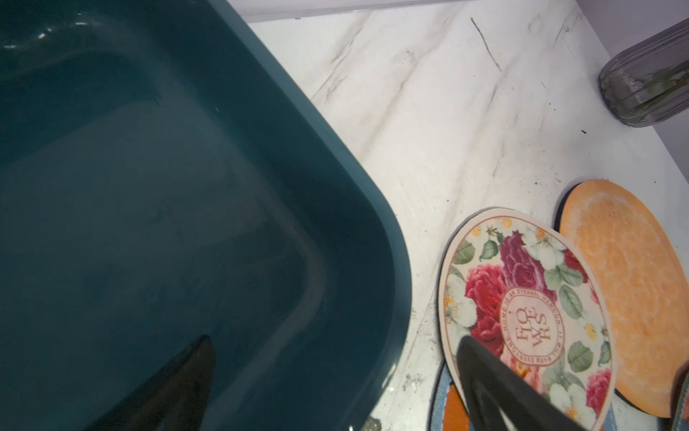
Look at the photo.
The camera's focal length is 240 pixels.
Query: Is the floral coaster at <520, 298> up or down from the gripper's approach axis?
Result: Down.
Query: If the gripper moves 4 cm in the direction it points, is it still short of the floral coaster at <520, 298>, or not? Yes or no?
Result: Yes.
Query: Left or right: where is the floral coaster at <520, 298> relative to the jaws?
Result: Right.
